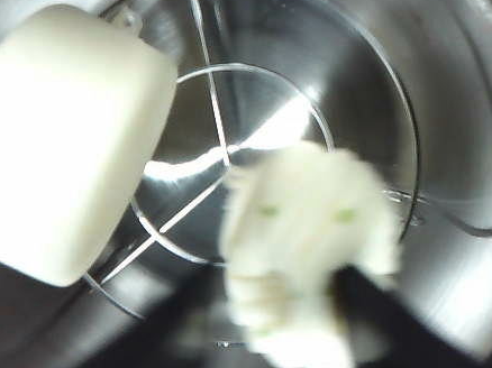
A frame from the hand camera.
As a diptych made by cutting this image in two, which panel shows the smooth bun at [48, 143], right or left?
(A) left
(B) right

(A) left

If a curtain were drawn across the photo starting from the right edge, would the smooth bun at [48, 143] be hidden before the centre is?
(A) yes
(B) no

(B) no

